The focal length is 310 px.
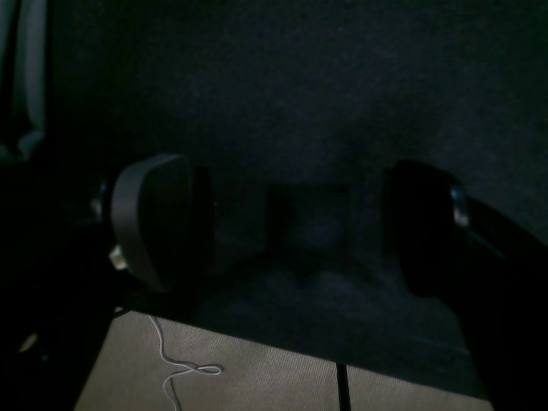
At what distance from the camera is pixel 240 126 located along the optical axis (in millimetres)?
132

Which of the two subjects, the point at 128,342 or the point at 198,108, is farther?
the point at 128,342

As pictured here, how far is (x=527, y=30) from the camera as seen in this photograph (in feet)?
0.351

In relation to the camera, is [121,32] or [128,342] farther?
[128,342]

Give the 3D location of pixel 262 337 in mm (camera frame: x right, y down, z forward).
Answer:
(-6, 68, 160)

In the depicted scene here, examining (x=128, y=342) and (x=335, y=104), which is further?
(x=128, y=342)

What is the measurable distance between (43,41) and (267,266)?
13.4 cm

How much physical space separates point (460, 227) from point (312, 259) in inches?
3.46

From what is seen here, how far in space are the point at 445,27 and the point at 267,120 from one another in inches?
2.91

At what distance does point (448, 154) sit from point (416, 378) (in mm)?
113

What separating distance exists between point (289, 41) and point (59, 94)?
0.102 m

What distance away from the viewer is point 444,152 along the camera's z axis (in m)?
0.122

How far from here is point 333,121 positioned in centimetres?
12.6

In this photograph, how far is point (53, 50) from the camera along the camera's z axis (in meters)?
0.134

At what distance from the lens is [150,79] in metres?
0.132

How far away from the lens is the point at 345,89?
0.399 ft

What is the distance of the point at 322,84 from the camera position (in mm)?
122

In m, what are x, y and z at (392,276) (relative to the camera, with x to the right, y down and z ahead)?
(0.054, 0.033, 0.141)

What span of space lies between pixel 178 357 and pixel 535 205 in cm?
113.8

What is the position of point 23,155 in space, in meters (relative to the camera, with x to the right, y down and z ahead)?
(-0.111, -0.022, 0.143)

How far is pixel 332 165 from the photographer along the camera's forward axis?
13.0cm
